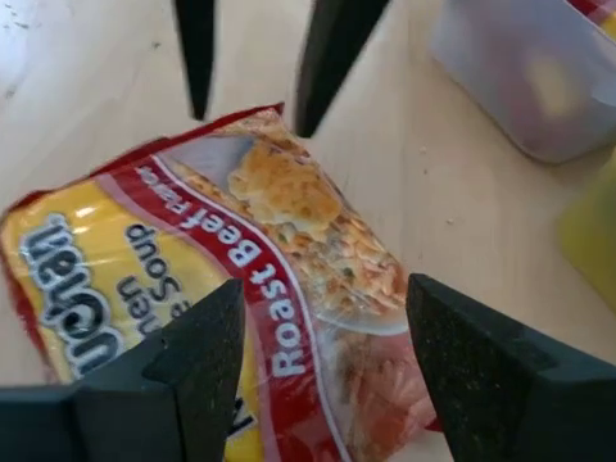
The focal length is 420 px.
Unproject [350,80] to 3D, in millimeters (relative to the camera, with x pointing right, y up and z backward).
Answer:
(24, 86, -237)

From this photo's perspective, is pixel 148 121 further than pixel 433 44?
No

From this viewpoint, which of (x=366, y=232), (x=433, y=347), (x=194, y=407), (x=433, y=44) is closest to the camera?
(x=194, y=407)

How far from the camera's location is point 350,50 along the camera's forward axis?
0.338 feet

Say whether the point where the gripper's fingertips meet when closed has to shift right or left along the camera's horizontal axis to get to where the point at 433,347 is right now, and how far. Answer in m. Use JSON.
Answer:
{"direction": "right", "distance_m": 0.022}

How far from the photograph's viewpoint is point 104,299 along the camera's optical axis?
118 mm

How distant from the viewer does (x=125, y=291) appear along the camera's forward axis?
0.12 m

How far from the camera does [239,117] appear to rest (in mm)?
163

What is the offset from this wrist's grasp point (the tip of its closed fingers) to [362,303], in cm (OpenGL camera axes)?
(1.3, -0.4, -2.1)

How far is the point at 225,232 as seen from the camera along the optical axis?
0.437 feet

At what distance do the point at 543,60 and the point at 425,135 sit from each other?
2.41 inches

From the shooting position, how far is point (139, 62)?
0.22m

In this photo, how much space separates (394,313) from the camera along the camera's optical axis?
132mm

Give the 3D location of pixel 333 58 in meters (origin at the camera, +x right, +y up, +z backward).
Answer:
(0.006, 0.043, -0.104)

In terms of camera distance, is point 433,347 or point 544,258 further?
point 544,258

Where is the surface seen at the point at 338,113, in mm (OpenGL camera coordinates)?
(16, 63, -223)

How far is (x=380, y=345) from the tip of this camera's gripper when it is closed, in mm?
29

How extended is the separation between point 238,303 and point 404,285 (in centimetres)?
6.7

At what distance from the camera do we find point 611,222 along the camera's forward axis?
173 millimetres

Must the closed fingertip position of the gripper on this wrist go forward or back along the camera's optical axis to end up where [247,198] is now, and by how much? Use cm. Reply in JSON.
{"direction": "forward", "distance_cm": 3.2}

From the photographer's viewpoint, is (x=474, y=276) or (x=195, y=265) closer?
(x=195, y=265)

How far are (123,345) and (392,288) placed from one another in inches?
3.28

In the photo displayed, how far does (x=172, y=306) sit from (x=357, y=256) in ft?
0.20

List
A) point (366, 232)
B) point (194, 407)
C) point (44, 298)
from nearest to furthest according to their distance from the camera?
point (194, 407) < point (44, 298) < point (366, 232)

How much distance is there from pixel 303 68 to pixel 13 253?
0.334 feet

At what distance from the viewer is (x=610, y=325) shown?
0.19m

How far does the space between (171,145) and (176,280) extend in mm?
54
